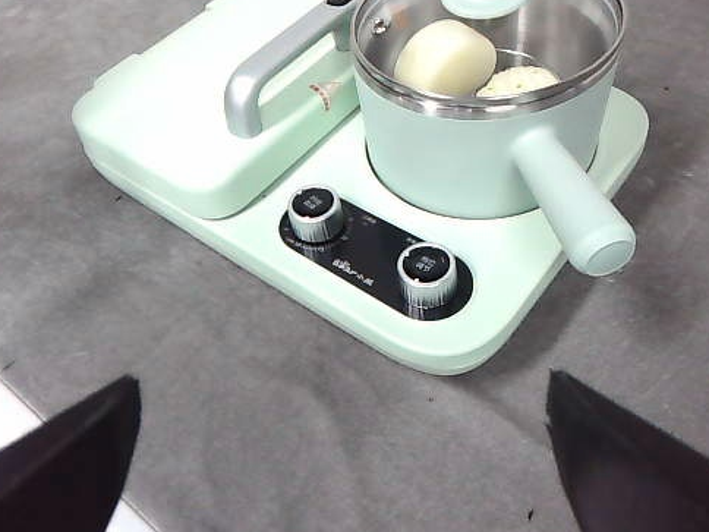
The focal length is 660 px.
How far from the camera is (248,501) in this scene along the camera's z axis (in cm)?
37.4

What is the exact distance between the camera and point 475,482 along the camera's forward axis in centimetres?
36.6

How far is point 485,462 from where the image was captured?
0.37 m

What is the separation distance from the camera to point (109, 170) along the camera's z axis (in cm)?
48.7

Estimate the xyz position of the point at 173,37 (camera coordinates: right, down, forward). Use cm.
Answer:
(-14.5, -18.3, 52.1)

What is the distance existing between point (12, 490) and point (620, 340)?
384mm

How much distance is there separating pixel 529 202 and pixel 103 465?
333 mm

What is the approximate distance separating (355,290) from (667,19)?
42.5 centimetres

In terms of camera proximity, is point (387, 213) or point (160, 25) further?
point (160, 25)

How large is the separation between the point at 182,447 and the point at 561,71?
1.062 ft

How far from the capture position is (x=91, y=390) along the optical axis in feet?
1.41

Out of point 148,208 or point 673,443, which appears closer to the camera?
point 673,443

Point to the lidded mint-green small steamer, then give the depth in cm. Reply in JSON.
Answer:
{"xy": [485, 123], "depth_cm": 34.8}

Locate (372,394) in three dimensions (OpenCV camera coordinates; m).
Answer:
(0.011, 0.078, 0.405)

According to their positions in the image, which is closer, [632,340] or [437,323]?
[437,323]

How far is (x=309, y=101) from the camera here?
0.45 metres

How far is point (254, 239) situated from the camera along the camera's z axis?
420 mm

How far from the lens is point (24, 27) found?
72.8cm
